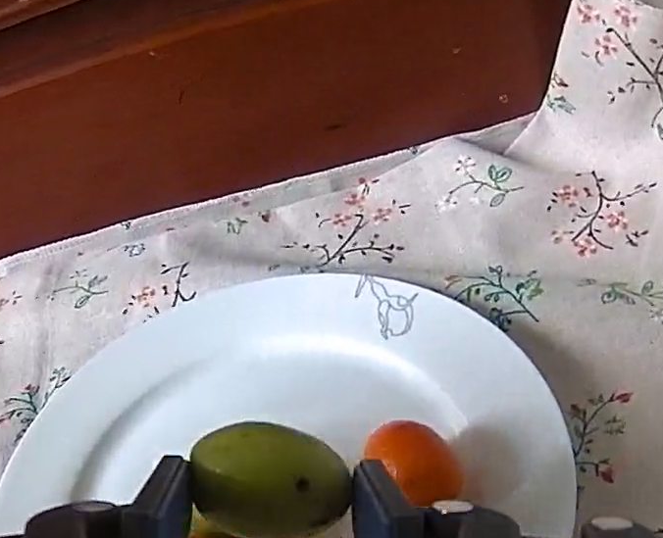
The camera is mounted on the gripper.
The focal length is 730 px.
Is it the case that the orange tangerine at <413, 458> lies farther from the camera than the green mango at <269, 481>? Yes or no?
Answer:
Yes.
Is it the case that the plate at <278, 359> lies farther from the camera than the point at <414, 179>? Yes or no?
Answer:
No.
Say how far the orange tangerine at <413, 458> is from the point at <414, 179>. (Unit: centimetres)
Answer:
18.2 centimetres.
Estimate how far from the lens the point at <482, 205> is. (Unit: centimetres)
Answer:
33.4 centimetres.
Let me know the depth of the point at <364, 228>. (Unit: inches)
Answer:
13.7 inches.
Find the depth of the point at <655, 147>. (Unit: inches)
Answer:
12.3 inches.
